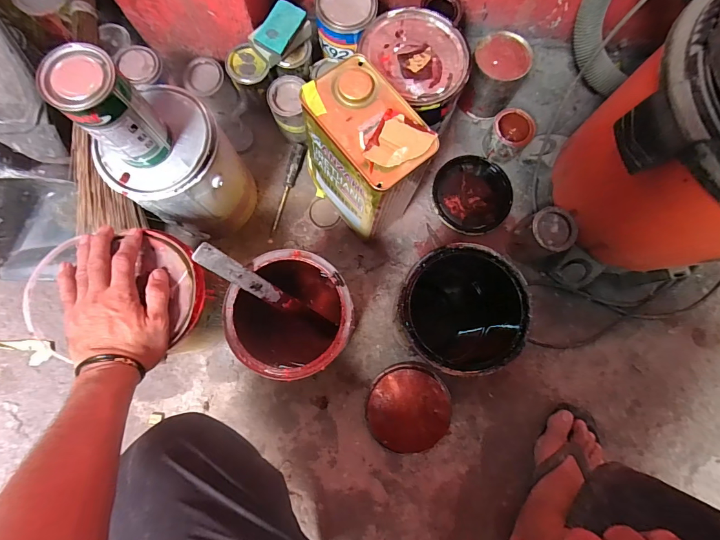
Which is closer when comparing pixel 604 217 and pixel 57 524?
pixel 57 524

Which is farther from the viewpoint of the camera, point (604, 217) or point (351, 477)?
point (351, 477)

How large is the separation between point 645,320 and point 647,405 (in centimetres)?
14.7

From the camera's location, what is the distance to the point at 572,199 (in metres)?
0.59

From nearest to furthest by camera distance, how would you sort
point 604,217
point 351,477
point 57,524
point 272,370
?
point 57,524 < point 272,370 < point 604,217 < point 351,477

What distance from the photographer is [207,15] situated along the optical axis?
56.4 cm

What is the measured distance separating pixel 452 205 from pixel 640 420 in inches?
19.23

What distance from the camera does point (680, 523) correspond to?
0.39 metres

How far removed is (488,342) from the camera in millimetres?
581

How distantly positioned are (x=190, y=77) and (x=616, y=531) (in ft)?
2.64

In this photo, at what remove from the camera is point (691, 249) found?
1.561 ft

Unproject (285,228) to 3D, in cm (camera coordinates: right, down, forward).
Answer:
(-13.8, -7.7, 67.5)

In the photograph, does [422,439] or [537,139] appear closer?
[422,439]

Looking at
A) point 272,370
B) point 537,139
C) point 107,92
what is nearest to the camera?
point 107,92

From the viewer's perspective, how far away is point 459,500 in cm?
59.2

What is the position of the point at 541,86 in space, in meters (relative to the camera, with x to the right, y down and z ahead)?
(0.360, -0.363, 0.718)

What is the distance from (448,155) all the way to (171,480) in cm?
65.1

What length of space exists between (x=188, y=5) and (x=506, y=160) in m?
0.58

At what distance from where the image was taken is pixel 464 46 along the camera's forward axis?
0.50 m

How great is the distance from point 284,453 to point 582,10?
0.88m

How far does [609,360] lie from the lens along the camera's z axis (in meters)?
0.65

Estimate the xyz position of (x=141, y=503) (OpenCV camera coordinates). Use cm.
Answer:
(-20.2, 21.6, 33.5)

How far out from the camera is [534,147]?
2.196ft
